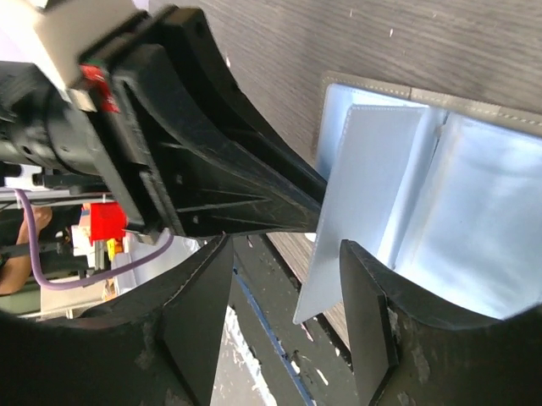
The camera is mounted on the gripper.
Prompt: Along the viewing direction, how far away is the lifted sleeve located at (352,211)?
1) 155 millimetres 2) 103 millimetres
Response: 1

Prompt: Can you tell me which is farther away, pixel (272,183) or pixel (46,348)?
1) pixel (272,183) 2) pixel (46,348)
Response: 1

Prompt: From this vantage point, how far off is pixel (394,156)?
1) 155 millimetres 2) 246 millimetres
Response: 1

